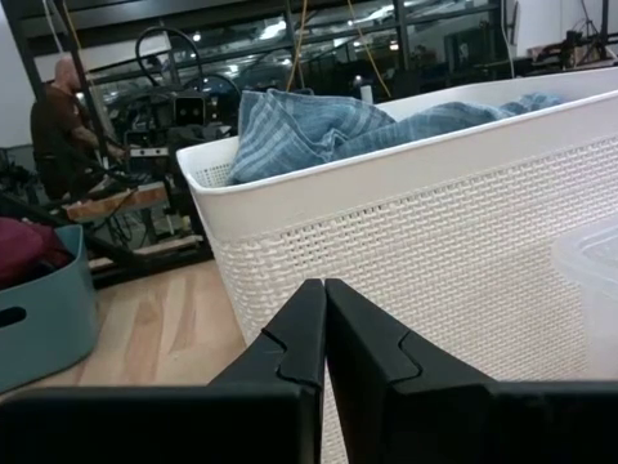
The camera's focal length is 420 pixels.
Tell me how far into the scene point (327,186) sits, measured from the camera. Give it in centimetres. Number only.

18.8

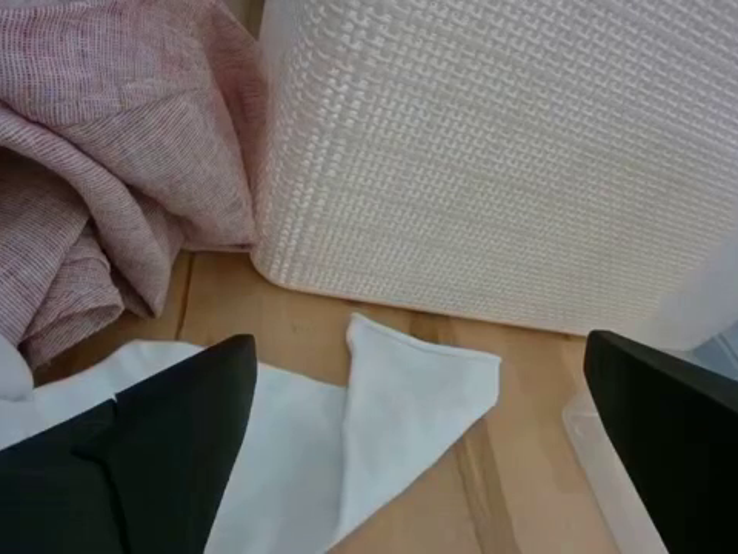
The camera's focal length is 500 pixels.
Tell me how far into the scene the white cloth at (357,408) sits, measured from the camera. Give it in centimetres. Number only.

20.0

